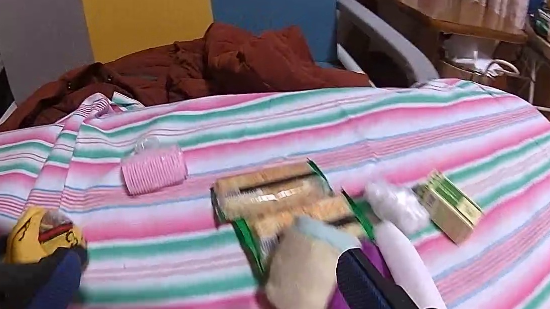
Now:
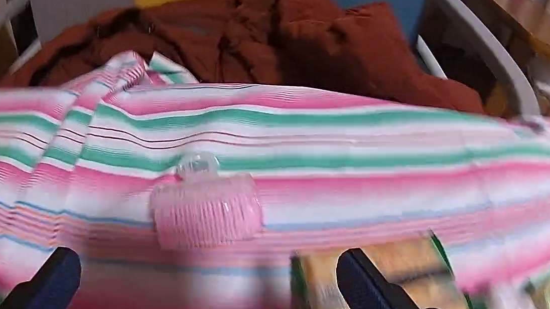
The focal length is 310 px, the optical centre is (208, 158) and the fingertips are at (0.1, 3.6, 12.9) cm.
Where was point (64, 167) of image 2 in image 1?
[62, 166]
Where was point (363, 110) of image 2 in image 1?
[257, 100]
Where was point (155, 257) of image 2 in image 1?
[126, 201]
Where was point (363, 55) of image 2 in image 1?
[256, 67]
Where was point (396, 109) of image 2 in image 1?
[282, 95]
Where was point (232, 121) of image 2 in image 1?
[168, 122]
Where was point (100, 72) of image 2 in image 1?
[77, 110]
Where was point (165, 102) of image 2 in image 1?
[125, 119]
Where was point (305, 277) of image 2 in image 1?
[215, 190]
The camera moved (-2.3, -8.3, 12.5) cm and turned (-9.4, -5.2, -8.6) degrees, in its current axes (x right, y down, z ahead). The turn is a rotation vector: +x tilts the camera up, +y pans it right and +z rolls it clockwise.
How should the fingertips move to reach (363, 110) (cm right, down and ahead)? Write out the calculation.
In image 1: (257, 100)
Lens distortion: too large to triangulate
Estimated depth: about 25.3 cm
Right of the camera: about 14.0 cm
Down from the camera: about -4.4 cm
From the fingertips = (right, down, depth) - fingertips = (14.0, -4.4, 25.3) - (0.1, 3.6, 12.9) = (13.9, -8.0, 12.4) cm
Would closing now pinch that exact spot? no
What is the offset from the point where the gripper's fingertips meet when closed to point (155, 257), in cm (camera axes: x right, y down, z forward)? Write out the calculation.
In image 1: (126, 201)
Lens distortion: small
Without the rotation = (126, 201) rotated by (9.4, 5.2, 8.6) degrees = (154, 139)
Parallax in y = 139 - 257 = -118 px
Pixels from centre = 139 - 158 = -19 px
Depth = (focal length * move down - pixels from centre * move ahead) / parallax = (310 * (-8.3) - (-19) * 12.5) / (-118) = (-2573 - (-237.5)) / (-118) = -2335.5 / (-118) = 19.8 cm
Right of the camera: about -3.5 cm
Down from the camera: about 6.5 cm
From the fingertips = (right, down, depth) - fingertips = (-3.5, 6.5, 19.8) - (0.1, 3.6, 12.9) = (-3.6, 2.9, 6.9) cm
Would closing now pinch that exact spot? no
